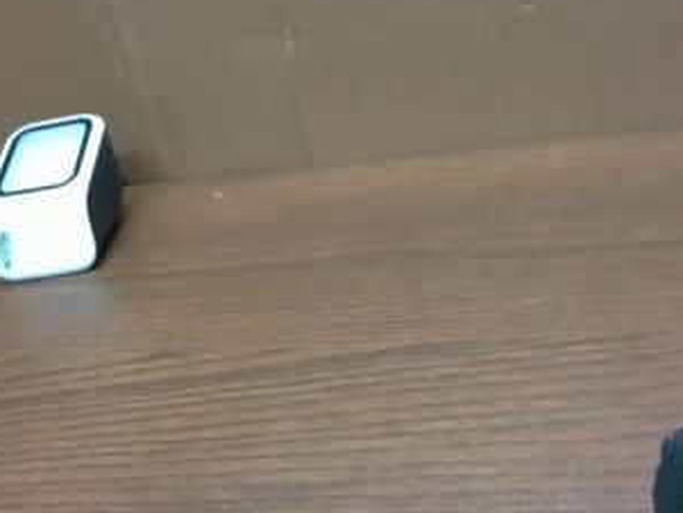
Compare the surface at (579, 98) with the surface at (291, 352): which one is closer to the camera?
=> the surface at (291, 352)
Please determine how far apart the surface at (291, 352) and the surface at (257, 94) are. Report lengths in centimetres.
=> 28.9 centimeters
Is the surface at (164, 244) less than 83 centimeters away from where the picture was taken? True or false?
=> true
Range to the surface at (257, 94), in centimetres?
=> 63.7 centimeters
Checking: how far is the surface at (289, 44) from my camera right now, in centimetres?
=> 60.7 centimeters
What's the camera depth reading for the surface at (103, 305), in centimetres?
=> 51.6 centimeters
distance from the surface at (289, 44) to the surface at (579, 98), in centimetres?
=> 24.2 centimeters
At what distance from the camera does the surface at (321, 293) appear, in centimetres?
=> 47.8 centimeters
